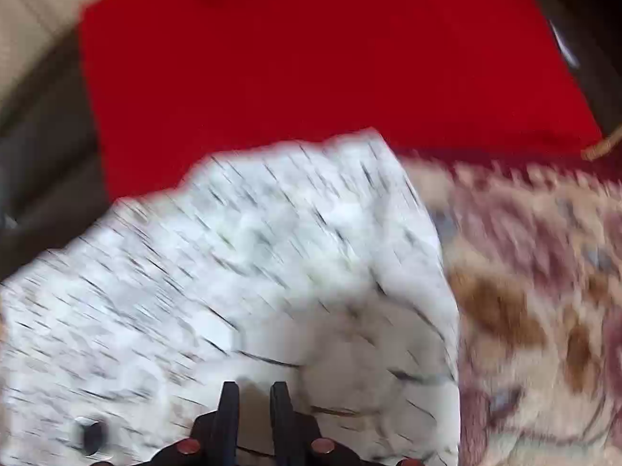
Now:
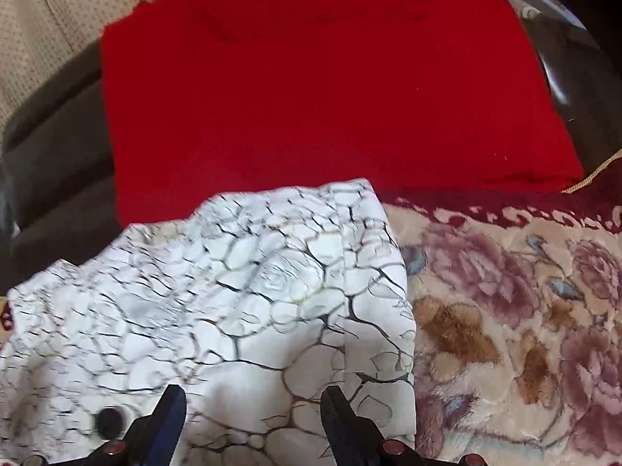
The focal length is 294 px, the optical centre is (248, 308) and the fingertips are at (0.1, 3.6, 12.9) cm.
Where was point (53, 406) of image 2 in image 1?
[40, 414]
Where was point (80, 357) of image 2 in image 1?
[66, 356]
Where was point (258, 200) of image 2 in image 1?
[259, 164]
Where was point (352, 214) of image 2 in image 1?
[370, 174]
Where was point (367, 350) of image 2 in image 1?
[402, 340]
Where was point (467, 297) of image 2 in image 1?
[506, 269]
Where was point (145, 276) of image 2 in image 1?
[135, 260]
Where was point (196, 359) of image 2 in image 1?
[193, 356]
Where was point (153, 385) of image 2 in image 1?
[140, 388]
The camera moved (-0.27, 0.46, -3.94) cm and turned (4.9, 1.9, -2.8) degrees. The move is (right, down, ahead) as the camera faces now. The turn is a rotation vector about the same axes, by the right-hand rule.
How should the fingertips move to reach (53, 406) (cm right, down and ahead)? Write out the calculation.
Same point in image 1: (40, 414)
Lens distortion: too large to triangulate
Estimated depth ≈ 20.3 cm
Right of the camera ≈ -17.0 cm
Down from the camera ≈ 8.5 cm
Offset = (right, down, depth) - fingertips = (-17.0, 8.5, 20.3) - (0.1, 3.6, 12.9) = (-17.1, 4.9, 7.4) cm
Between the fingers? no
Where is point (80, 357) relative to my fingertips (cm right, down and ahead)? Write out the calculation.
Same point in image 1: (66, 356)
Lens distortion: too large to triangulate
Estimated depth ≈ 23.3 cm
Right of the camera ≈ -15.3 cm
Down from the camera ≈ 4.5 cm
Offset = (right, down, depth) - fingertips = (-15.3, 4.5, 23.3) - (0.1, 3.6, 12.9) = (-15.4, 0.9, 10.4) cm
Between the fingers? no
